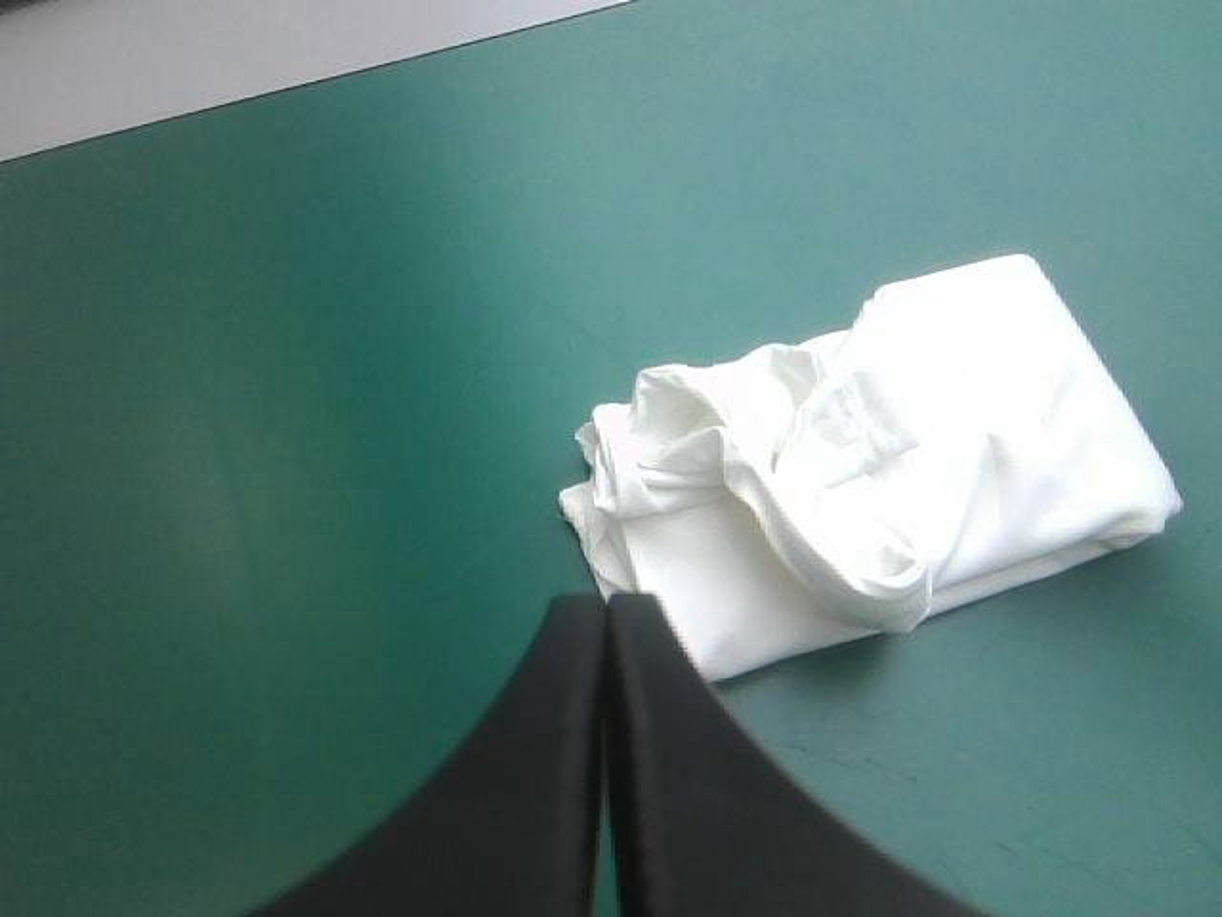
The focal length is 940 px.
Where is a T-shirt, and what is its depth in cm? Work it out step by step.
Position in the image: (898, 480)
Opposite edges: (588, 567), (1114, 382)
Span in pixels = √((1114 − 588)² + (567 − 382)²) = 558 px
True span ≈ 27.0 cm
Distance from the camera = focal length × true span / span in pixels = 940 × 27.0 / 558 = 45.5 cm
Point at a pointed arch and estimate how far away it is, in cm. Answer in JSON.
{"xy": [850, 545], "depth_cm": 40.9}
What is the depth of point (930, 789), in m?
0.404
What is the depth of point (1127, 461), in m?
0.447
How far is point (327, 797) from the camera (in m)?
0.429
